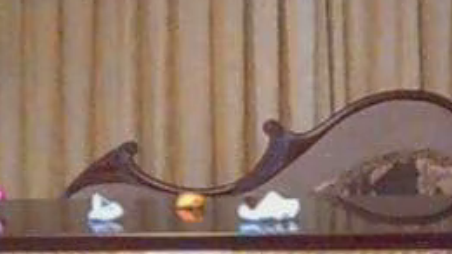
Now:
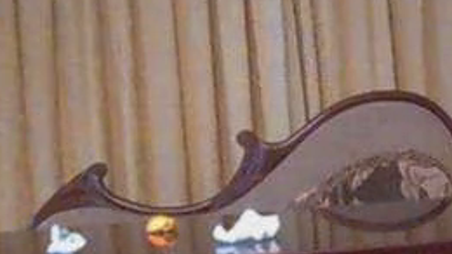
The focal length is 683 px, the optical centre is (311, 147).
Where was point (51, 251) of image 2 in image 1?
[91, 217]
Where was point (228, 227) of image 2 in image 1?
[251, 206]
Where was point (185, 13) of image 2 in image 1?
[221, 3]
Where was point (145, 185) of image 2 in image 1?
[172, 165]
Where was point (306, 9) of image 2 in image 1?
[338, 6]
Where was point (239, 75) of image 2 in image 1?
[269, 66]
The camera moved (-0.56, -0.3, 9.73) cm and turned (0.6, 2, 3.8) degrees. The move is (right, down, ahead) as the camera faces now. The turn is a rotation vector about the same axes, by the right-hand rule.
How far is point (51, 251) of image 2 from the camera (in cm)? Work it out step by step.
In image 1: (91, 217)
Lens distortion: small
Without the rotation = (91, 217) rotated by (-0.6, -2, -3.8) degrees = (70, 241)
Shift in x = 70 − 51 = 19 px
Pixels from centre = 70 − 311 = -241 px
Depth = (focal length × move right − pixels from centre × move ahead) ÷ shift = (683 × (-0.56) − (-241) × 9.73) ÷ 19 = (-382.48 − (-2344.93)) ÷ 19 = 1962.45 ÷ 19 = 103.3 cm
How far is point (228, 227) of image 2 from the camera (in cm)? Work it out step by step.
In image 1: (251, 206)
Lens distortion: small
Without the rotation = (251, 206) rotated by (-0.6, -2, -3.8) degrees = (231, 218)
Shift in y = 218 − 227 = -9 px, too small to triangulate
Depth by eye ≈ 114.3 cm
